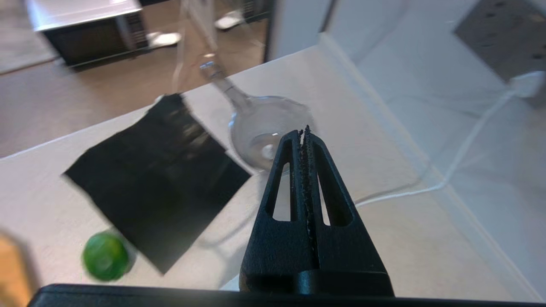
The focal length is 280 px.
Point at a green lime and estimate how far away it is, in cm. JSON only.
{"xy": [106, 256], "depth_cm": 43.0}
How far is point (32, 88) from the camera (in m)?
1.48
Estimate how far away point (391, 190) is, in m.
0.62
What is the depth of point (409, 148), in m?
0.65
